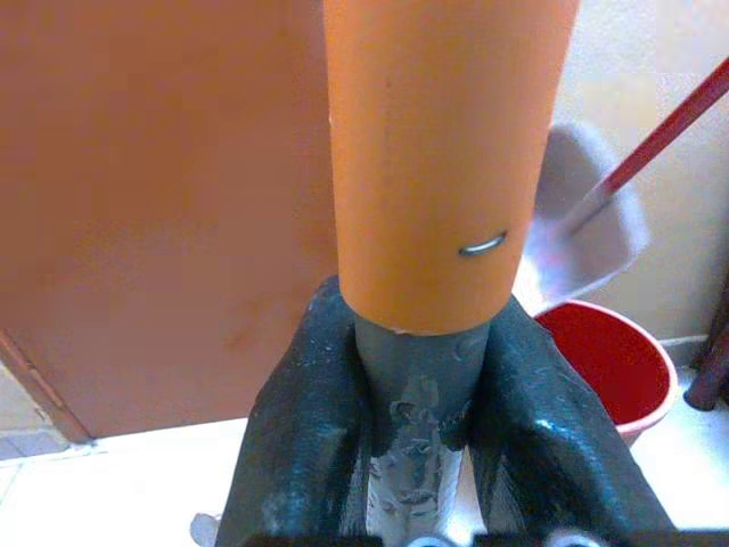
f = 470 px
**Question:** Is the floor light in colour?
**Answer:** Yes, it's pale.

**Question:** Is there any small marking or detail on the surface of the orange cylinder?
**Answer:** Yes, a short, shiny, slightly curved piece that looks like a metal staple sits near its lower end.

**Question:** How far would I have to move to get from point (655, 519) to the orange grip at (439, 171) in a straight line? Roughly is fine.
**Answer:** 5 cm.

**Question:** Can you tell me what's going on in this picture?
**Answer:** Dark gripper fingers are around a grey shaft with an orange cylinder above it, with a brown panel, a red-handled tool with a flat grey head and a red container on a pale floor behind.

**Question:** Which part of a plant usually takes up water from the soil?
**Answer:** The roots

